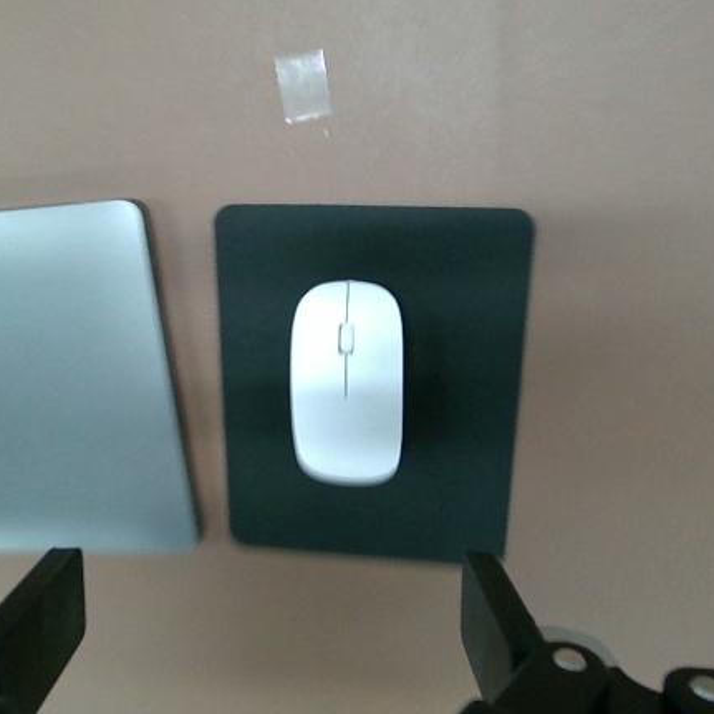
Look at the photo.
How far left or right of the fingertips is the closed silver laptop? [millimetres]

left: 152 millimeters

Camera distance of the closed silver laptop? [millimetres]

362 millimeters

